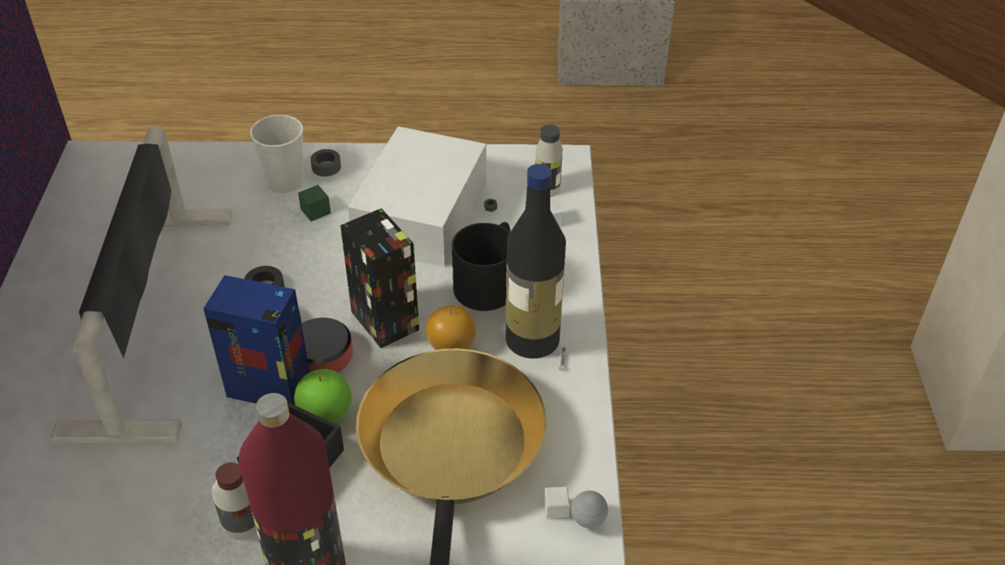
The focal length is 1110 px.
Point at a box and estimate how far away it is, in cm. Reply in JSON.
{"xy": [425, 188], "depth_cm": 166.0}
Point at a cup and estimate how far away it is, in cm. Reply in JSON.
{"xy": [280, 158], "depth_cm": 171.4}
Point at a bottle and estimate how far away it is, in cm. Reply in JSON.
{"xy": [290, 488], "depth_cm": 109.9}
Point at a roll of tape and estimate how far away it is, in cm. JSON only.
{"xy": [325, 157], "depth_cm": 182.8}
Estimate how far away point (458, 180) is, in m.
1.68
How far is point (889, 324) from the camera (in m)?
2.87
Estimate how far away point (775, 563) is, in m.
2.37
